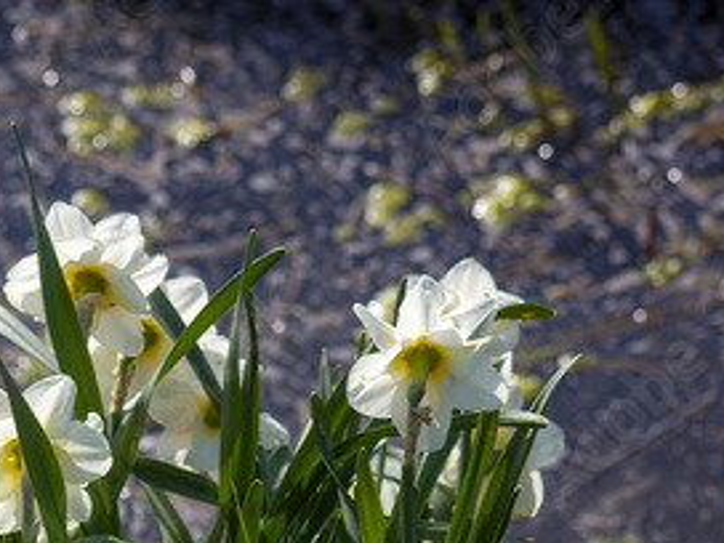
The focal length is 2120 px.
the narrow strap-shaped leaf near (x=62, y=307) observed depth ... 97 cm
